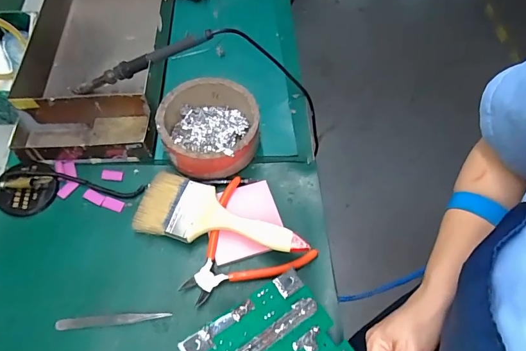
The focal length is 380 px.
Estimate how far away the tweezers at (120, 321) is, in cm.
39.2
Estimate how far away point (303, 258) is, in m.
0.420
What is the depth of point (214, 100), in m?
0.454
